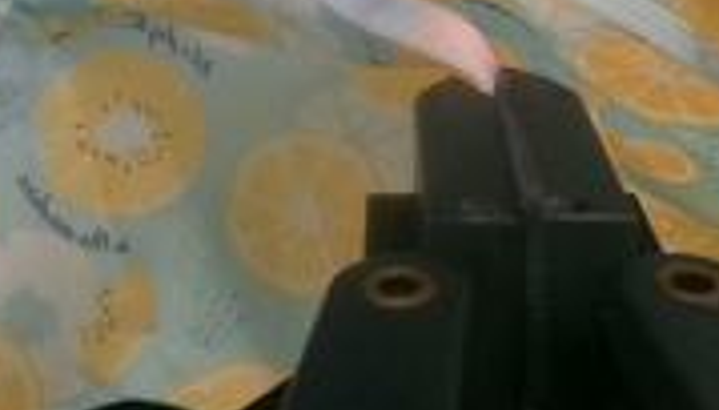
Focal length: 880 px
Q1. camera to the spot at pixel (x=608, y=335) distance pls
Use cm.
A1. 7.5

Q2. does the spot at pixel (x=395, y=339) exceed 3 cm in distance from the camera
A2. Yes.

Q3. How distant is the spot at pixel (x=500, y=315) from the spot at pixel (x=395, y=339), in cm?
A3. 1.8

